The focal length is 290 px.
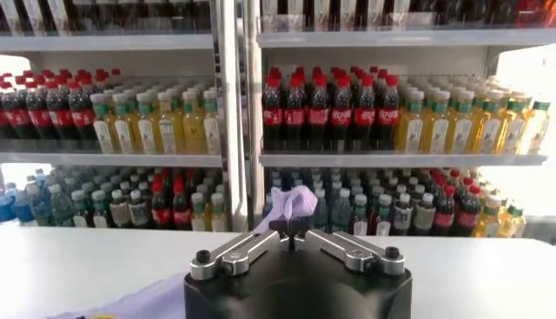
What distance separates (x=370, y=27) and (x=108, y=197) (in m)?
1.028

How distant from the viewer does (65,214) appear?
3.384 feet

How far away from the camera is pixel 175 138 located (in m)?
0.910

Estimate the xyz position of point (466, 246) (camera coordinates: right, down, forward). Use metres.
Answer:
(0.235, 0.107, 0.363)

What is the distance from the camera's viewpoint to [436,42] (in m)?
0.780

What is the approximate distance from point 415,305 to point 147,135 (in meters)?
0.874

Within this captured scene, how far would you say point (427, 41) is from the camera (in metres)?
0.778

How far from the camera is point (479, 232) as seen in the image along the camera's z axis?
931mm

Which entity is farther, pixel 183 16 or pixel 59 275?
pixel 183 16

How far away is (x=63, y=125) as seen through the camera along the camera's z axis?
918 millimetres

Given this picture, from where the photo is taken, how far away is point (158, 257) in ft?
1.157

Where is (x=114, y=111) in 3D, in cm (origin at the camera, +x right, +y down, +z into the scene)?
(-53.8, -16.6, 92.0)

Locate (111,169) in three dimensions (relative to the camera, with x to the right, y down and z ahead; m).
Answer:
(-0.706, 0.028, 1.190)

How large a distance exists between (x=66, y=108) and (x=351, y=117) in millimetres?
900

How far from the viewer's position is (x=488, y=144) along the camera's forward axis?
2.828 feet

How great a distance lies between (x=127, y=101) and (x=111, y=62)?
0.416 m

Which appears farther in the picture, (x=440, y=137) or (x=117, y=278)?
(x=440, y=137)

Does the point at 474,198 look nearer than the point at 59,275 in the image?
No

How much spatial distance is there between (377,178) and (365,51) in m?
0.490

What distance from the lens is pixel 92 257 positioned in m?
0.351

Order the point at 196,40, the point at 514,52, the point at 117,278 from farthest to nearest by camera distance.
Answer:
the point at 514,52, the point at 196,40, the point at 117,278

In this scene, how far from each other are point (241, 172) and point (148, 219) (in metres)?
0.427

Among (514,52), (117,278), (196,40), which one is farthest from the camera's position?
(514,52)
